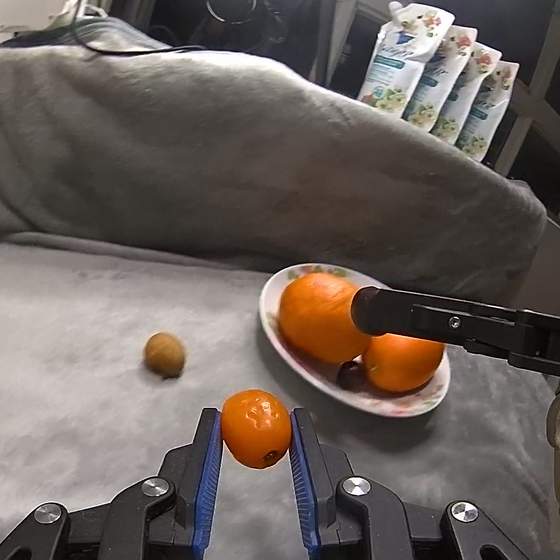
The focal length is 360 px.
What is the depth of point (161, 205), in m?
0.304
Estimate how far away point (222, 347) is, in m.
0.272
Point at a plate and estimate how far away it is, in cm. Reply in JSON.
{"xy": [426, 402], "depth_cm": 24.8}
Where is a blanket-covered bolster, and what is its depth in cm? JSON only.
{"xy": [176, 155], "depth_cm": 27.1}
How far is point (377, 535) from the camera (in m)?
0.061
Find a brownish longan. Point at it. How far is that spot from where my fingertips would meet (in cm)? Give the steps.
Where the fingertips would meet: at (254, 419), depth ~ 13.1 cm
Brownish longan: at (165, 353), depth ~ 22.8 cm
Forward = object depth - fingertip depth = 22.8 - 13.1 = 9.7 cm
Right of the fingertips ~ -5.9 cm
Down from the fingertips ~ -1.7 cm
Distance = sqrt(forward**2 + right**2 + down**2) = sqrt(9.7**2 + (-5.9)**2 + (-1.7)**2) = 11.5 cm
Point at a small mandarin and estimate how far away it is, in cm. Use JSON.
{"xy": [256, 427], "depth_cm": 10.7}
